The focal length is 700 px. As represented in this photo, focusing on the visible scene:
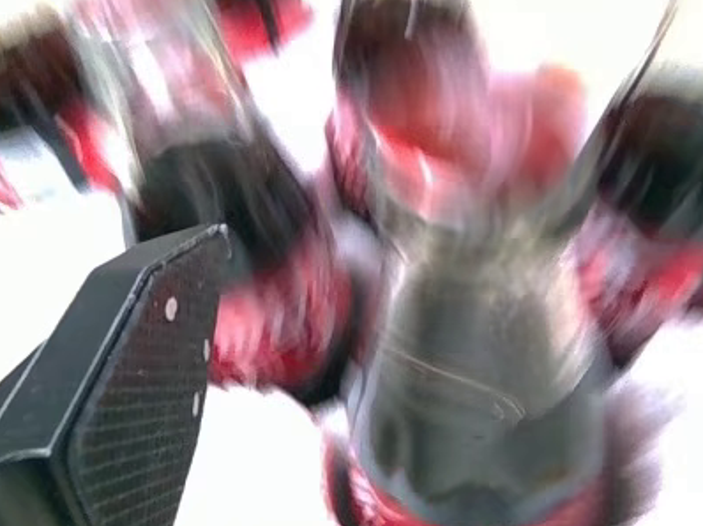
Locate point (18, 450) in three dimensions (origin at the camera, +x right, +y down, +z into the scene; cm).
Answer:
(-2.7, 1.5, 5.8)

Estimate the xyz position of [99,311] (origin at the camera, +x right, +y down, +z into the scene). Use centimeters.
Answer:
(-2.5, 0.5, 7.1)

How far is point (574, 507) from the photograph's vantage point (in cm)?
12.7

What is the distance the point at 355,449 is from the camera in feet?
0.42

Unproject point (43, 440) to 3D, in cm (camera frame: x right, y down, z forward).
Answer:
(-2.5, 1.5, 5.9)

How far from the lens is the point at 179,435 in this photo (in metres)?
0.08

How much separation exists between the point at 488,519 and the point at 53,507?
0.08m

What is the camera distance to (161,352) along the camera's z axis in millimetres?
77

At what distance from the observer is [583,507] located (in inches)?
5.08

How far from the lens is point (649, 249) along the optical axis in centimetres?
15.9

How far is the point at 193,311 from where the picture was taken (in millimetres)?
88

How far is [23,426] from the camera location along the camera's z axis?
0.197 feet

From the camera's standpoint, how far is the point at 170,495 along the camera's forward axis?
0.08m
